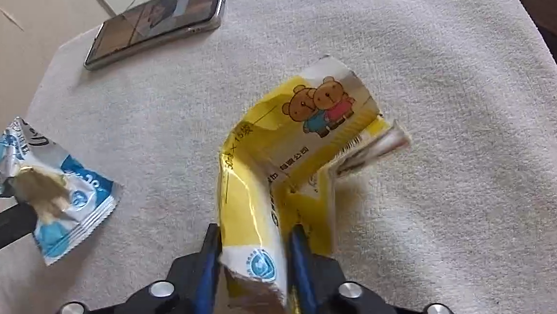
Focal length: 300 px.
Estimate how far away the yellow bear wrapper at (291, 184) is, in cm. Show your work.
Physical size ≈ 5.0 cm
Opposite edges: (221, 151), (332, 204)
Size in the image = sqrt((332 - 221)^2 + (204 - 151)^2) = 123 px
Depth = focal length * physical size / size in the image = 300 * 5.0 / 123 = 12.2 cm
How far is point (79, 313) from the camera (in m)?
0.06
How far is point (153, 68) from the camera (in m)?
0.23
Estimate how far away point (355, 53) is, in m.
0.17
